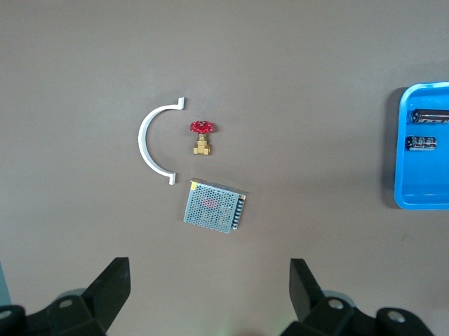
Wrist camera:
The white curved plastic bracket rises 0.023 metres from the table.
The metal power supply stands 0.039 metres high.
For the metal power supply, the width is 0.126 metres.
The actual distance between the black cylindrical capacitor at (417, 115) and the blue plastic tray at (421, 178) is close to 0.145 metres.
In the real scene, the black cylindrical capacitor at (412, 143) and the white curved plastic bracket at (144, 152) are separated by 0.579 metres, point to point.
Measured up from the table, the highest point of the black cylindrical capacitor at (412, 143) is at 0.028 metres.
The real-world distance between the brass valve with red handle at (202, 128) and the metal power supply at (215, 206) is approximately 0.179 metres.
